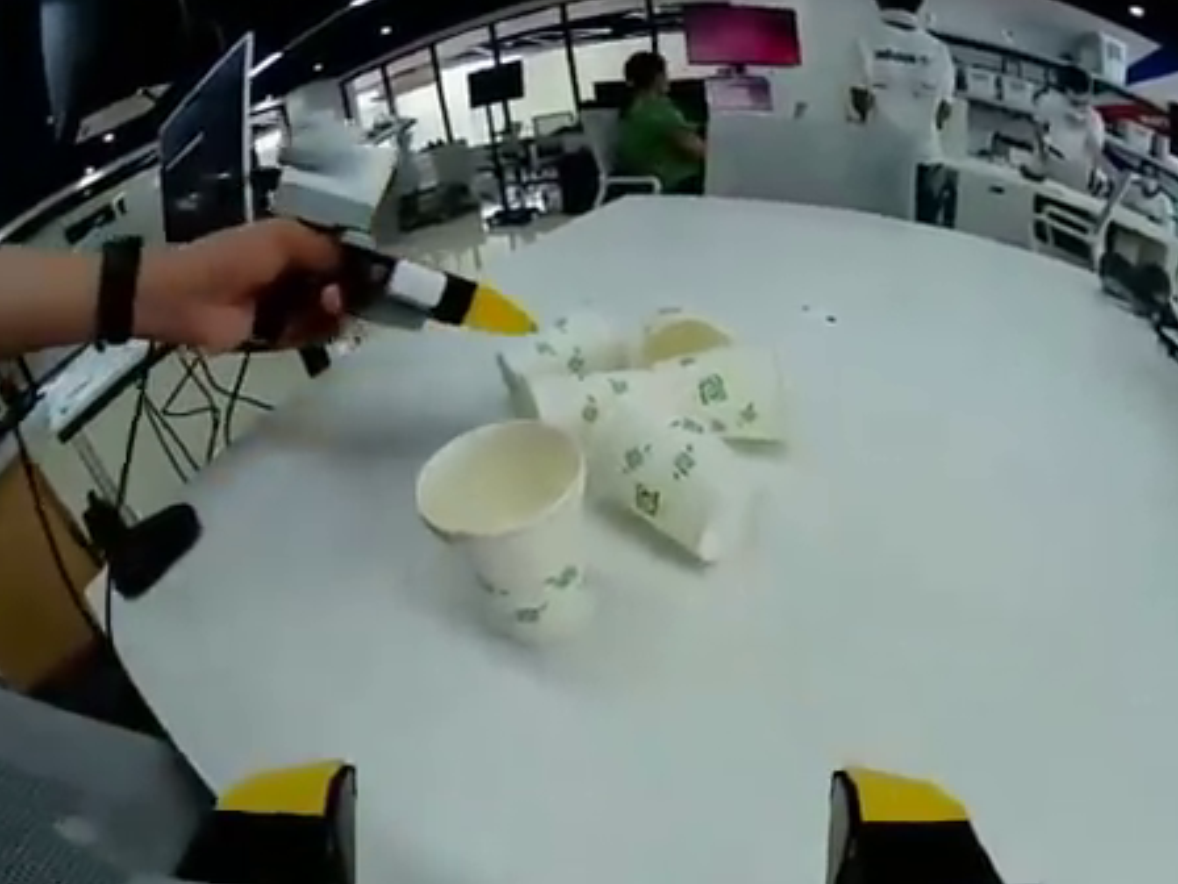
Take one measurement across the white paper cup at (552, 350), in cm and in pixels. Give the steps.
Physical size ≈ 9.4 cm
Endpoints: (498, 362), (621, 335)
Size in pixels = √((621 − 498)² + (362 − 335)²) = 126 px
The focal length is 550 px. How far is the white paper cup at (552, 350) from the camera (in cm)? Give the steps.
Distance from the camera = focal length × physical size / size in pixels = 550 × 9.4 / 126 = 41.0 cm
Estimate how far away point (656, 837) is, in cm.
19.0
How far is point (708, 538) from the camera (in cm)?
27.1
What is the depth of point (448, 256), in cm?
340.5
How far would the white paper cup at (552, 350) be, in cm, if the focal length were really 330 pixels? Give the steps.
Distance from the camera = focal length × physical size / size in pixels = 330 × 9.4 / 126 = 24.6 cm
